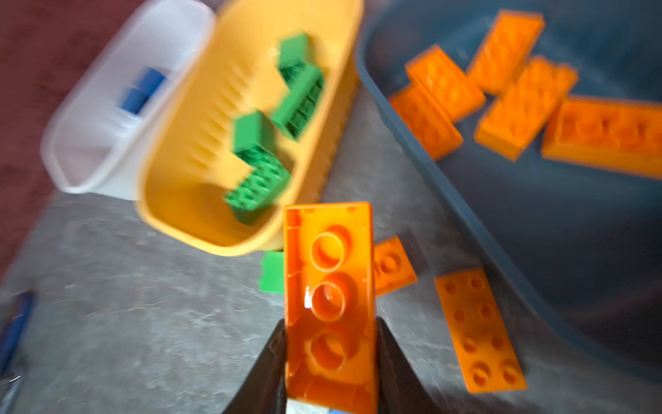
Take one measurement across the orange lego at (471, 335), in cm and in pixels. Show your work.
Physical size ≈ 3.2 cm
Edge pixels: (453, 342), (504, 325)
Size in pixels = √((504 − 453)² + (342 − 325)²) = 54 px
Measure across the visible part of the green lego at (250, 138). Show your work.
Physical size ≈ 3.9 cm
Edge pixels: (234, 140), (274, 136)
Size in pixels = √((274 − 234)² + (140 − 136)²) = 40 px
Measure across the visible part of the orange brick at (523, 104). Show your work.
Physical size ≈ 3.3 cm
Edge pixels: (506, 91), (546, 121)
Size in pixels = √((546 − 506)² + (121 − 91)²) = 50 px
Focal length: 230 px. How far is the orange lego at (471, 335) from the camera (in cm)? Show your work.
Distance from the camera = focal length × physical size ÷ size in pixels = 230 × 3.2 ÷ 54 = 13.6 cm
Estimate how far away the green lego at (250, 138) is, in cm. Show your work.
Distance from the camera = focal length × physical size ÷ size in pixels = 230 × 3.9 ÷ 40 = 22.4 cm
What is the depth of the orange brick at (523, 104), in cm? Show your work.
Distance from the camera = focal length × physical size ÷ size in pixels = 230 × 3.3 ÷ 50 = 15.2 cm
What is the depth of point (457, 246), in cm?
17.3
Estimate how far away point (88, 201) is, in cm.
33.9
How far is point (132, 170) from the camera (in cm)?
25.3
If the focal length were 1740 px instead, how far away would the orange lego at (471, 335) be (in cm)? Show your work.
Distance from the camera = focal length × physical size ÷ size in pixels = 1740 × 3.2 ÷ 54 = 103.1 cm
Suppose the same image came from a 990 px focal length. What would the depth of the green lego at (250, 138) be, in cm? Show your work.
Distance from the camera = focal length × physical size ÷ size in pixels = 990 × 3.9 ÷ 40 = 96.5 cm
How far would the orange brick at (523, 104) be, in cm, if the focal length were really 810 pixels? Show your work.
Distance from the camera = focal length × physical size ÷ size in pixels = 810 × 3.3 ÷ 50 = 53.5 cm
